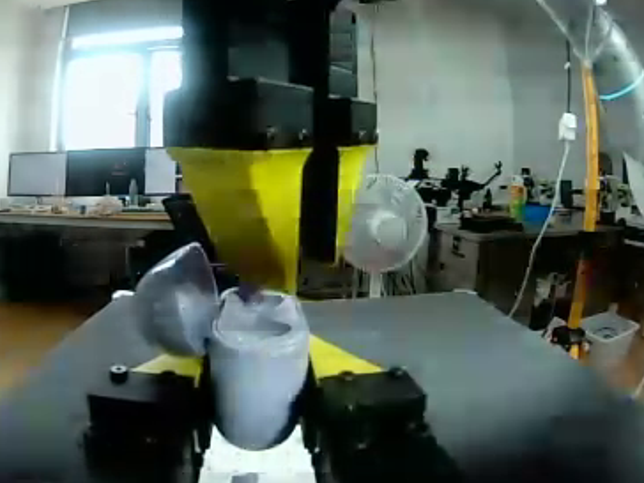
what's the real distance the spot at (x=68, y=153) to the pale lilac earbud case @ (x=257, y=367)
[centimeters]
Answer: 283.1
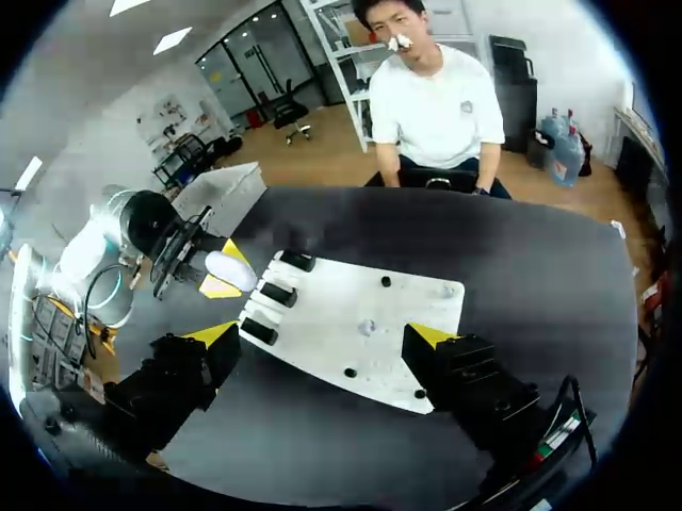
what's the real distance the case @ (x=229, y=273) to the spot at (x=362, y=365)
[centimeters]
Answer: 17.2
